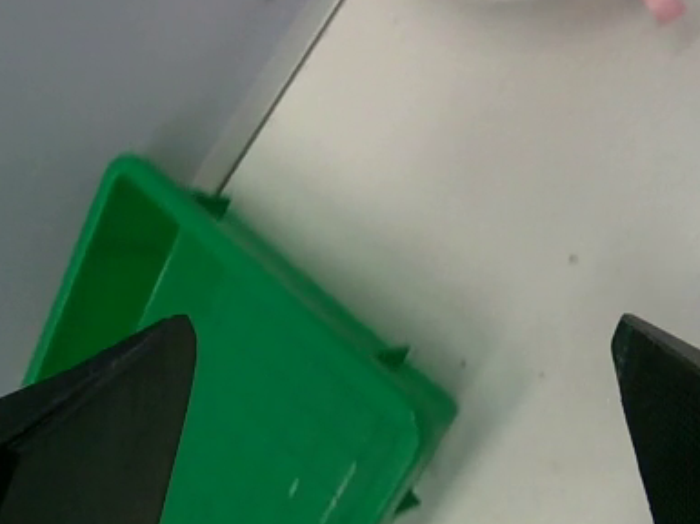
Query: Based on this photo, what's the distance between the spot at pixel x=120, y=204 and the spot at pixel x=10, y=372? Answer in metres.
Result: 0.171 m
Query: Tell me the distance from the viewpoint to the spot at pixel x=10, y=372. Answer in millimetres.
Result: 506 mm
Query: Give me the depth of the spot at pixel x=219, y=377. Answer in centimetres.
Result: 44.5 cm
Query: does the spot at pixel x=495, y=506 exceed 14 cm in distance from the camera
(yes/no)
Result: Yes
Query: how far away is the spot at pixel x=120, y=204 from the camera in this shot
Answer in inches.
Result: 16.5 in
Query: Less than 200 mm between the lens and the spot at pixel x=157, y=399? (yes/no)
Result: Yes
